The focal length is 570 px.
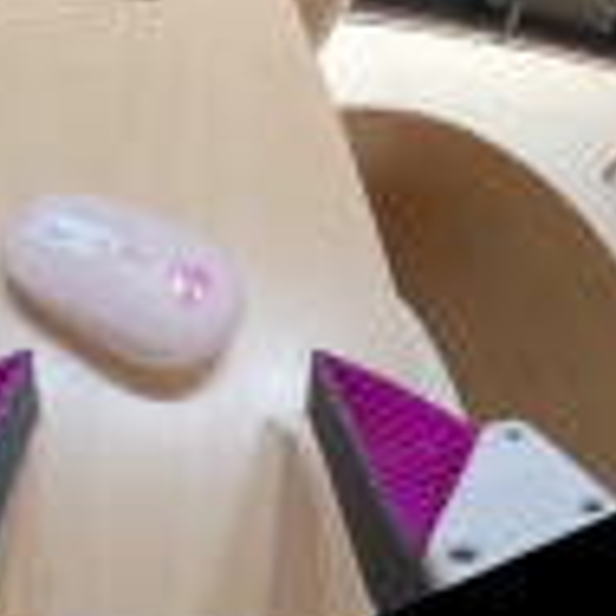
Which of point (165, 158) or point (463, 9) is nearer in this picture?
point (165, 158)

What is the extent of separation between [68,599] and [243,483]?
0.259 feet

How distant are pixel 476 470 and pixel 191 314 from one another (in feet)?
0.403

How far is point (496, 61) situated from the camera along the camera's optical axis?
6.826 feet

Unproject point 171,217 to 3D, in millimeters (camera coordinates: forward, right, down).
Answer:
(265, -65, -43)

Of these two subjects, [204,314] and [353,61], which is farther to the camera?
[353,61]

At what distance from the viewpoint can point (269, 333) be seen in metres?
0.249

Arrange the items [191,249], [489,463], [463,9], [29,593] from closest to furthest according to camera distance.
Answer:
[489,463] < [29,593] < [191,249] < [463,9]

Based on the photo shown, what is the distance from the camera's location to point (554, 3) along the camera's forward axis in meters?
2.378

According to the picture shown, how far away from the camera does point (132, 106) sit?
11.69 inches

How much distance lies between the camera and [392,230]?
18.56 inches

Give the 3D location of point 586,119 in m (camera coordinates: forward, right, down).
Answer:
(2.048, 1.192, -0.654)

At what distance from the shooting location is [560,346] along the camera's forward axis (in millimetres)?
384

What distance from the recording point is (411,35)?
2.010 meters

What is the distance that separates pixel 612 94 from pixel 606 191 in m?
0.847

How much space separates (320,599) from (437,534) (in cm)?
13.0

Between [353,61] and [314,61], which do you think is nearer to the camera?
[314,61]

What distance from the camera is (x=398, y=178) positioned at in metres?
0.443

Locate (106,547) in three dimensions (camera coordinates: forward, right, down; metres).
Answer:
(0.182, -0.063, 0.090)

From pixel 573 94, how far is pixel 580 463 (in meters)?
2.247

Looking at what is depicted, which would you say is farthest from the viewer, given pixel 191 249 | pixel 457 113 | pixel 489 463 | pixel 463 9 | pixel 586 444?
pixel 463 9

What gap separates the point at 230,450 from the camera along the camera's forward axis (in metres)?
0.217

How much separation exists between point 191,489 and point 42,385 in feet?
0.229
